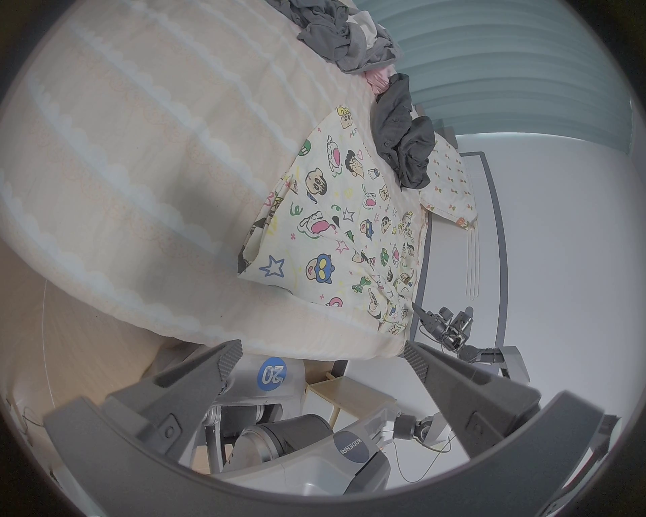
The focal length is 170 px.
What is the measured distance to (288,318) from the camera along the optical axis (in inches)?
8.66

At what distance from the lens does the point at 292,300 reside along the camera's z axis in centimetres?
22.2

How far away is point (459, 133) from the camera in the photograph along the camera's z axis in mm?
1085

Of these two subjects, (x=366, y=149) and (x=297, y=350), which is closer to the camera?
(x=297, y=350)

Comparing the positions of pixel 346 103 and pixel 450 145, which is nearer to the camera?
pixel 346 103

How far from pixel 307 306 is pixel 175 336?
0.545 feet

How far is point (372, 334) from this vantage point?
0.422m

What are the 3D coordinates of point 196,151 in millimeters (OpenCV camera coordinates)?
(-112, -96, 120)

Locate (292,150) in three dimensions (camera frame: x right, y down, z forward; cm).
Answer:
(-3.9, -14.0, 20.2)

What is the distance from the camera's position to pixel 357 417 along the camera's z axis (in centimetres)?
55.9

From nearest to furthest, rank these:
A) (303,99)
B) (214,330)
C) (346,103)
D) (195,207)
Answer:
(195,207) < (214,330) < (303,99) < (346,103)

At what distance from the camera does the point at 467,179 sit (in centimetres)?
84.2

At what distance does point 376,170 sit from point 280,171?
0.254 m

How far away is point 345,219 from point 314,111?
184mm

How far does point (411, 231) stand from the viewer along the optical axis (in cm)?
64.2

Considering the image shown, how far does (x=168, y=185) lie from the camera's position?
108mm

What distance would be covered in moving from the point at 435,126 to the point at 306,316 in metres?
1.816

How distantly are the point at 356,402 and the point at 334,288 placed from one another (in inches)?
29.97

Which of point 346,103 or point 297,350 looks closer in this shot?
point 297,350

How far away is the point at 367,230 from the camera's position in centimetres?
35.8

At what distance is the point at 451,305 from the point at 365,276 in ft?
2.369

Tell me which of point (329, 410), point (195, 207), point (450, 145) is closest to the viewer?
point (195, 207)

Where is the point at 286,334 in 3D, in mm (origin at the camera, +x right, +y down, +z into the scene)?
(-48, 101, 221)
